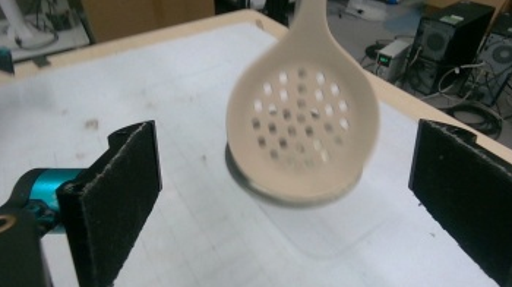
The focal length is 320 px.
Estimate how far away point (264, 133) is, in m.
0.294
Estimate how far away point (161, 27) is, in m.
1.900
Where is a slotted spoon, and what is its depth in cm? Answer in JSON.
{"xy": [302, 117], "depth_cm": 28.8}
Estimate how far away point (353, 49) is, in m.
1.993
